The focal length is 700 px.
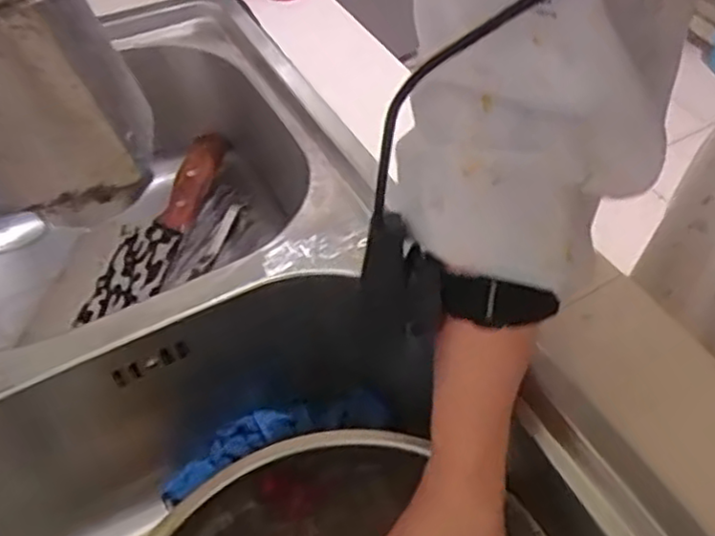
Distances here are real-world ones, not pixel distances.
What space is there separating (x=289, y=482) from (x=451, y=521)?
0.492 ft

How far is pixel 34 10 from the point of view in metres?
0.110

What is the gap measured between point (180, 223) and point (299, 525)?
0.301 metres

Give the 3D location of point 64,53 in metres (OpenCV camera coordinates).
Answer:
(-0.047, -0.035, 0.116)

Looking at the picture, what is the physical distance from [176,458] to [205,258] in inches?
7.31

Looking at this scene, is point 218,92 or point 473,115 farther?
point 218,92

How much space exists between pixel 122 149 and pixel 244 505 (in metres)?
0.398

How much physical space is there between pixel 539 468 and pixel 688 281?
0.199 metres

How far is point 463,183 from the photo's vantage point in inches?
12.29

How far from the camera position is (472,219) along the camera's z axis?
317mm

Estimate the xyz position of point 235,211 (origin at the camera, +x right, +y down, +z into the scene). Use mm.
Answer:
(-115, -55, 681)

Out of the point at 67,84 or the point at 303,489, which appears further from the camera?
the point at 303,489

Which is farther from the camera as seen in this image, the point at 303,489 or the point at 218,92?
the point at 218,92

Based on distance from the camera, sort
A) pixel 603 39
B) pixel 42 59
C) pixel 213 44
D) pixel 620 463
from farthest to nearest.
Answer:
1. pixel 213 44
2. pixel 620 463
3. pixel 603 39
4. pixel 42 59

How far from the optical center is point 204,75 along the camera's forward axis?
0.682 m

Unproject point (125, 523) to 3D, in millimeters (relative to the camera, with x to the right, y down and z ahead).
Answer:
(-161, 178, 530)

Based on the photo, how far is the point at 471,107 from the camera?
1.015 ft

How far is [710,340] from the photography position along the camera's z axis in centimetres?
47.0

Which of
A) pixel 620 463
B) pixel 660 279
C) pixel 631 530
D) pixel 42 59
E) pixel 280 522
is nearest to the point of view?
pixel 42 59

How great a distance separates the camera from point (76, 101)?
121mm

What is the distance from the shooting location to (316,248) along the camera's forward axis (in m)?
0.485

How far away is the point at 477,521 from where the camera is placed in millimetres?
376

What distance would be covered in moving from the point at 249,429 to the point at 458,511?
0.218 metres
